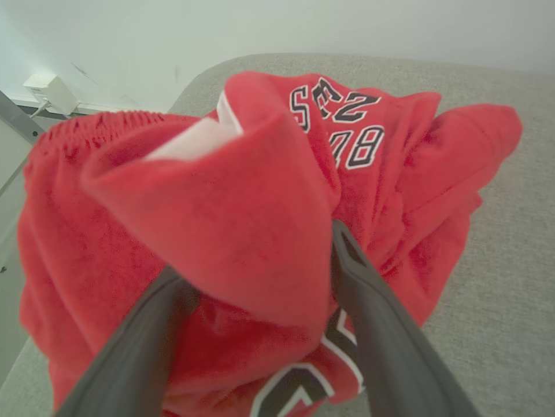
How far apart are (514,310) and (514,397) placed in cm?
3.9

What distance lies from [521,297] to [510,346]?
2.6 cm

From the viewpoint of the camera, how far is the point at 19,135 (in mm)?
584

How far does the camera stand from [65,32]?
0.51 meters

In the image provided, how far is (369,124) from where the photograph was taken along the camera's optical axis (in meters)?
0.14

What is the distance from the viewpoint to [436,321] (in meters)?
0.14

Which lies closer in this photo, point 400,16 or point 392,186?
point 392,186

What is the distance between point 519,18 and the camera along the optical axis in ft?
0.98

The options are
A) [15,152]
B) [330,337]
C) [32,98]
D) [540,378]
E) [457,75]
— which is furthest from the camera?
[32,98]

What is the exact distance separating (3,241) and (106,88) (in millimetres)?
488

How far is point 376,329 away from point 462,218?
0.10 m

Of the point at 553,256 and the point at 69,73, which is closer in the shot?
the point at 553,256

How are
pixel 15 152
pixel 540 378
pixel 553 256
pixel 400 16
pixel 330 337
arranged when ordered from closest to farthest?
pixel 330 337
pixel 540 378
pixel 553 256
pixel 400 16
pixel 15 152

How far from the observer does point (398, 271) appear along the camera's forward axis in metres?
0.12

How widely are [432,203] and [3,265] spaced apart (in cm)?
91.4

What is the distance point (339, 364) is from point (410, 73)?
0.26 metres

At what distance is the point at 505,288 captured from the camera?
5.79 inches

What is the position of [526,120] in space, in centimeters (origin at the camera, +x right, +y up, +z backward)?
(18.6, 6.6, -21.0)

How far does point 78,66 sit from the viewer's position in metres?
0.58

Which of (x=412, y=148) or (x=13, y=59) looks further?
(x=13, y=59)

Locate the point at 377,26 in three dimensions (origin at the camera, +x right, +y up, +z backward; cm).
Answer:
(12.7, 23.0, -35.0)

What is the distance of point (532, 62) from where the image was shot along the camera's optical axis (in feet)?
1.08

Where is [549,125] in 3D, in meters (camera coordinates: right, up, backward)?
(0.200, 0.061, -0.206)
